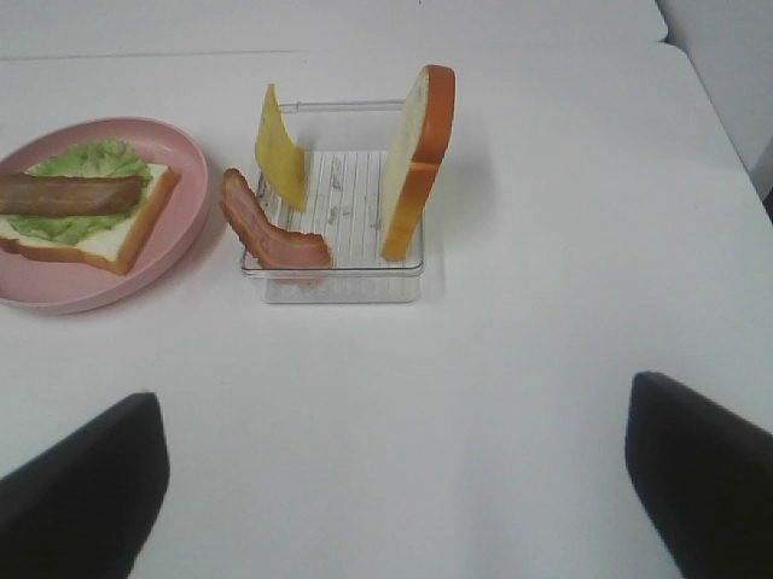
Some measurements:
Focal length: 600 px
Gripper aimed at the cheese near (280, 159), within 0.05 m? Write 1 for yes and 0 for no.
0
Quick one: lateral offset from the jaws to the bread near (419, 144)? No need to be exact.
About 3 cm right.
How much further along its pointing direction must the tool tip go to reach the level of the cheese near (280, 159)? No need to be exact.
42 cm from the fingertips.
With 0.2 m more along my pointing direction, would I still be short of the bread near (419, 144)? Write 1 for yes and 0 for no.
1
